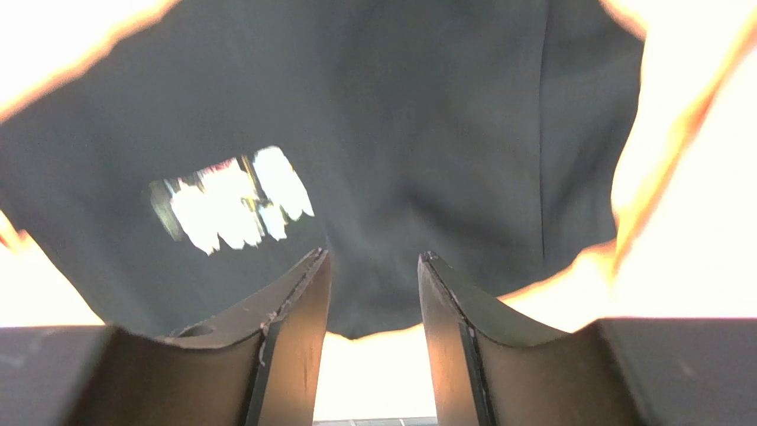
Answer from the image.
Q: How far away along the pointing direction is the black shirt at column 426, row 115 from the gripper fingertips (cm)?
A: approximately 15.4 cm
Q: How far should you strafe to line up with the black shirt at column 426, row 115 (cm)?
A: 4.0 cm to the right
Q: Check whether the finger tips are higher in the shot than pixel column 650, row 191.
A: no
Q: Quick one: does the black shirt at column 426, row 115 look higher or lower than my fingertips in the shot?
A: higher
